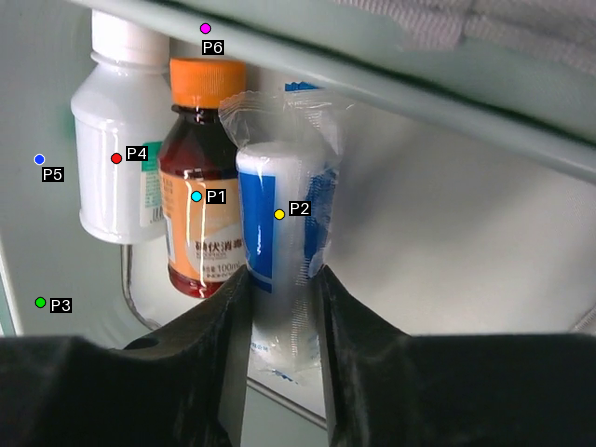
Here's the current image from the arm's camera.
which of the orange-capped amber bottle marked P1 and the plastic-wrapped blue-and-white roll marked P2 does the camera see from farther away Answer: the orange-capped amber bottle
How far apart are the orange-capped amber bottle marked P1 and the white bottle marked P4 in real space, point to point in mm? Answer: 44 mm
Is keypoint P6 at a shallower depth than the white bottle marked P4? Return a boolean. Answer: true
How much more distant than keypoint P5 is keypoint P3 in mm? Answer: 33 mm
